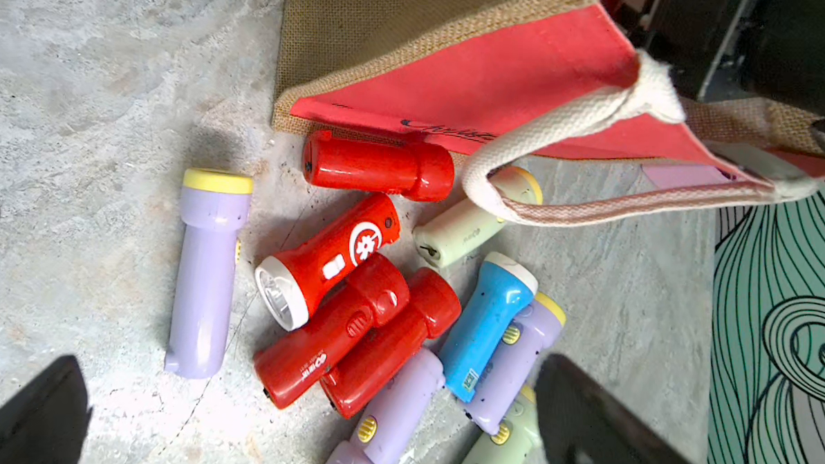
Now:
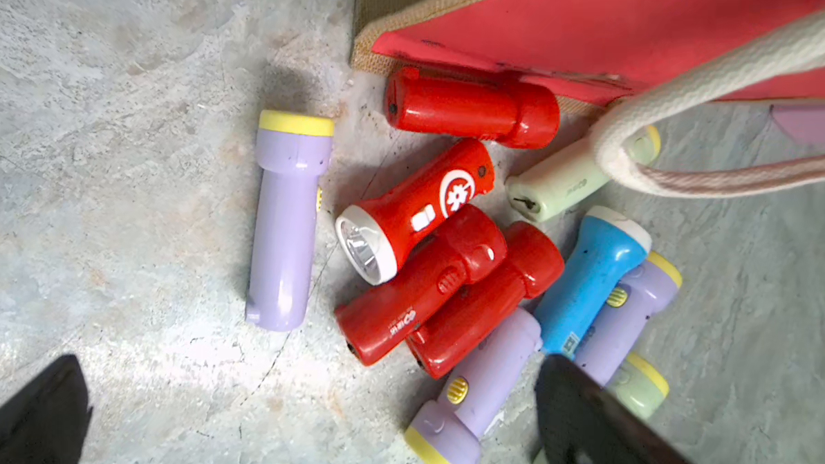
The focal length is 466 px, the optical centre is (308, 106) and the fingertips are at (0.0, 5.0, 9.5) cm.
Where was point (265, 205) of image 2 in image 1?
[187, 257]
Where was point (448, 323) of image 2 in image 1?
[358, 365]
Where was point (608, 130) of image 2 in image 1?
[466, 175]
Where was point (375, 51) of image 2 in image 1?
[293, 114]
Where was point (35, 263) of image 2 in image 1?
out of view
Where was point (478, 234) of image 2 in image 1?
[382, 280]
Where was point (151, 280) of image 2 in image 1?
[73, 333]
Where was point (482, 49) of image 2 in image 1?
[387, 112]
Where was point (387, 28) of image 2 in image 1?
[301, 94]
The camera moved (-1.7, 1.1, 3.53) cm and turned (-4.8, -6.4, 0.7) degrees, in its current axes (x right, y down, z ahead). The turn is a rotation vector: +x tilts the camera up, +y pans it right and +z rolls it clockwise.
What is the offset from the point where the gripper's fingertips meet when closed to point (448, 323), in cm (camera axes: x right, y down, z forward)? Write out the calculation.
Match in image 1: (358, 365)
Lens distortion: small
With the camera's turn undone = (358, 365) rotated by (4.8, 6.4, -0.7) degrees = (411, 319)
Shift in x = 411 - 448 = -37 px
Pixels from centre = 411 - 308 = 103 px
Depth = (focal length * move right - pixels from centre * move ahead) / shift = (466 * (-1.7) - 103 * 3.53) / (-37) = (-792.2 - 363.59) / (-37) = -1155.79 / (-37) = 31.2 cm
Right of the camera ~ 9.4 cm
Down from the camera ~ 13.6 cm
From the fingertips = (right, down, depth) - fingertips = (9.4, 13.6, 31.2) - (0.0, 5.0, 9.5) = (9.4, 8.6, 21.7) cm
Between the fingers? no
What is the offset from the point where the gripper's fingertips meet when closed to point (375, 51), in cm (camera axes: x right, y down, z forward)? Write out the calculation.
Match in image 1: (293, 114)
Lens distortion: small
With the camera's turn undone = (293, 114) rotated by (4.8, 6.4, -0.7) degrees = (345, 75)
Shift in x = 345 - 375 = -30 px
Pixels from centre = 345 - 308 = 37 px
Depth = (focal length * move right - pixels from centre * move ahead) / shift = (466 * (-1.7) - 37 * 3.53) / (-30) = (-792.2 - 130.61) / (-30) = -922.81 / (-30) = 30.8 cm
Right of the camera ~ 4.4 cm
Down from the camera ~ -3.4 cm
From the fingertips = (right, down, depth) - fingertips = (4.4, -3.4, 30.8) - (0.0, 5.0, 9.5) = (4.4, -8.4, 21.3) cm
Between the fingers? no
